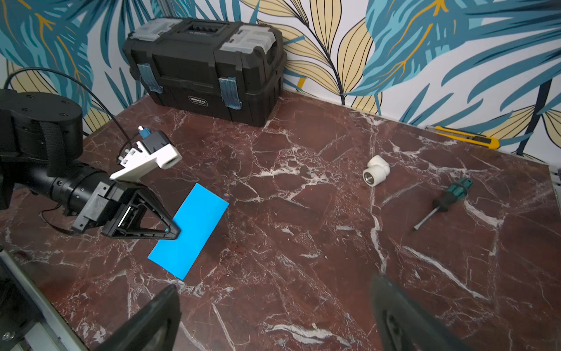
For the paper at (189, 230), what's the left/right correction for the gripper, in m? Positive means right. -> -0.132
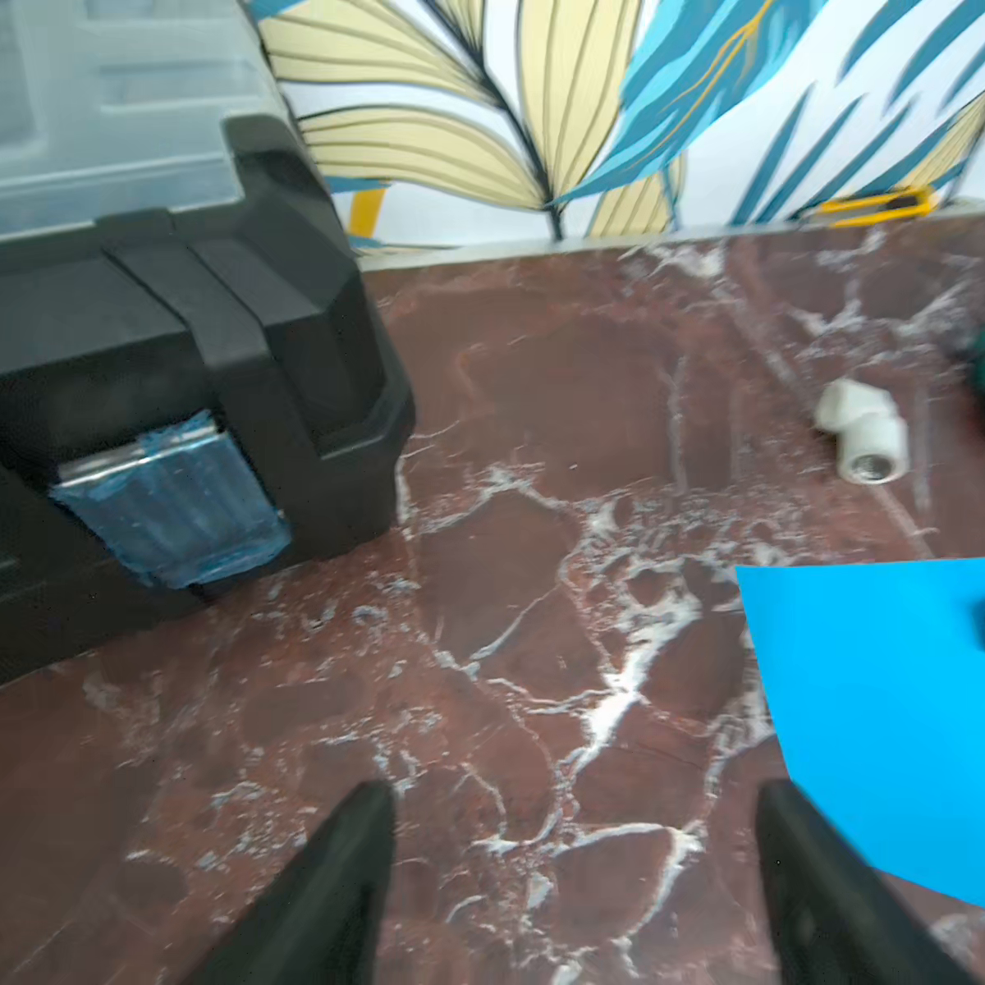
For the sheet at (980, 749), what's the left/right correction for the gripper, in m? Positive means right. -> 0.127
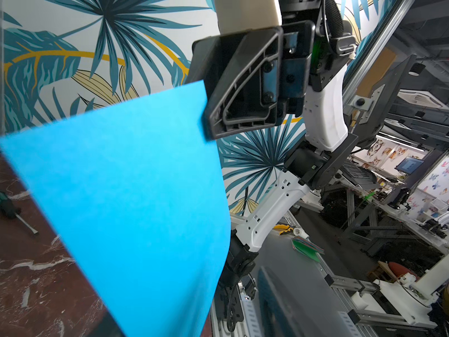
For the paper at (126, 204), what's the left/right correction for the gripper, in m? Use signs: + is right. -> -0.023
